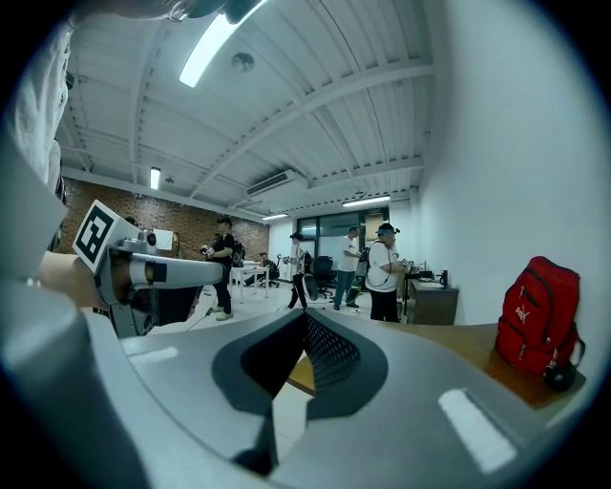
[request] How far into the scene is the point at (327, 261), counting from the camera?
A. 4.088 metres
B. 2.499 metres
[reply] A
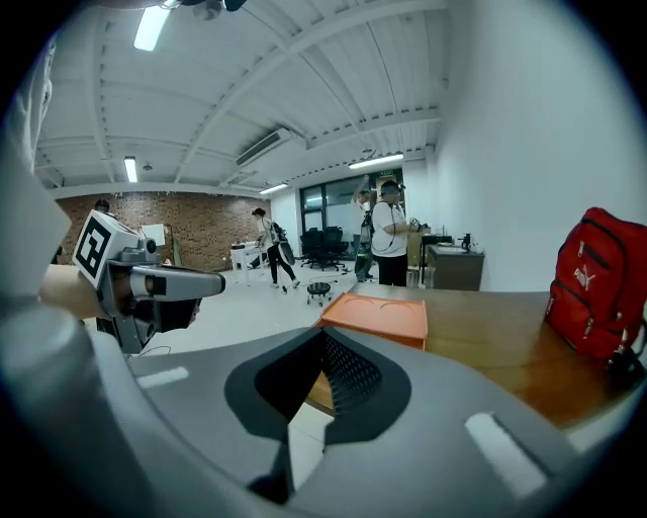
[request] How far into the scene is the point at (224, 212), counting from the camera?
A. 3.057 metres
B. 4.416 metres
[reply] B
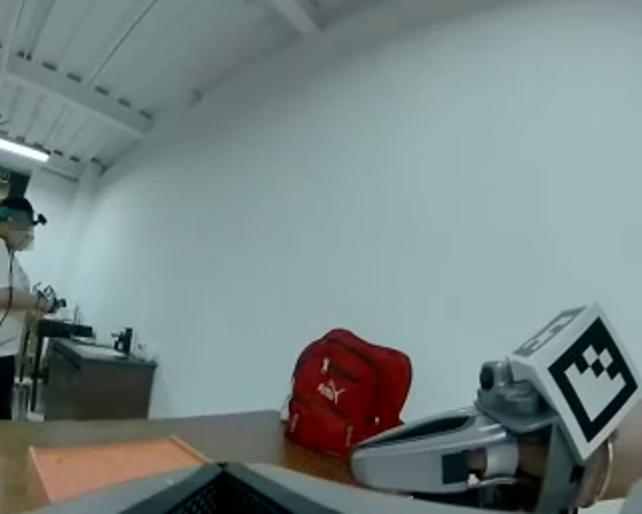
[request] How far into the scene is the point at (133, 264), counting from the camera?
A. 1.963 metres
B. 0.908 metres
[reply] A
